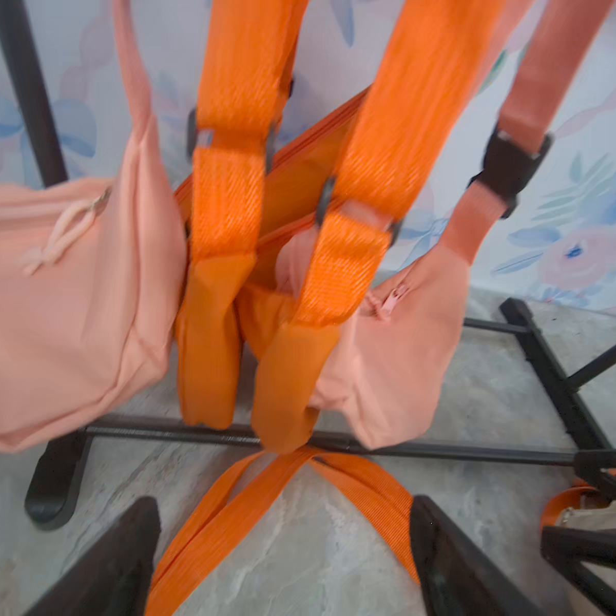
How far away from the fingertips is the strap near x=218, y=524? 8.3 inches
